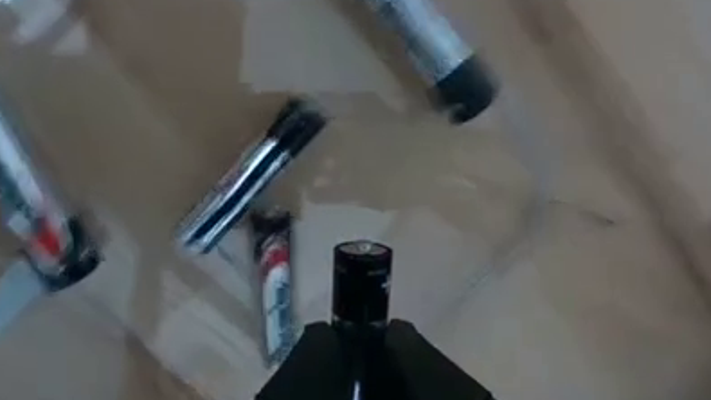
Which one is more distant from the lens: the surface at (344, 352) or the surface at (119, 195)? Answer: The surface at (119, 195)
Tell me which of the surface at (582, 323) and the surface at (182, 271) is more distant from the lens. Answer: The surface at (582, 323)
The surface at (519, 283) closer than 8 cm to the lens? Answer: No
What is the depth value of the surface at (503, 89)? Answer: ~15.9 cm
What depth would a depth sensor at the camera report for the surface at (89, 175)? Answer: ~13.3 cm
